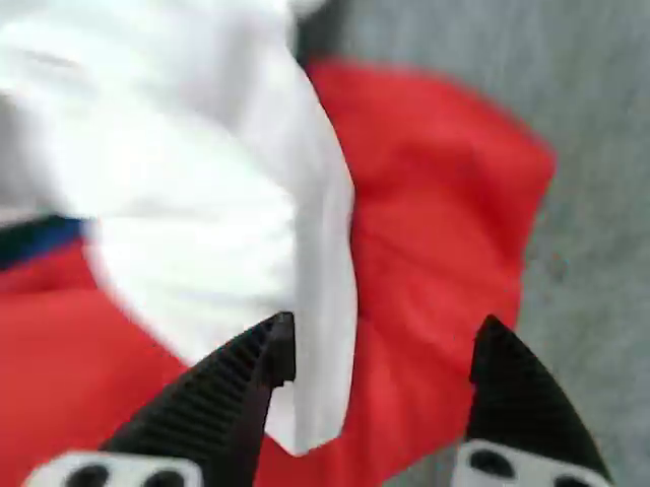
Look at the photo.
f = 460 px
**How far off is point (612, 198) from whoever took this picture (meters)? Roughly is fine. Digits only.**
0.20

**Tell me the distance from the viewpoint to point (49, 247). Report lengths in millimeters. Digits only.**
195

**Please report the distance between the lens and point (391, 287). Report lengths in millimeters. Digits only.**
201

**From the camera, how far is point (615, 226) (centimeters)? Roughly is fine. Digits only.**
20

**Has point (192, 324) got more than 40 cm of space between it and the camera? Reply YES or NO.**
NO.

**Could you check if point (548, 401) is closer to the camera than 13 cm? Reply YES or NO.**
YES.

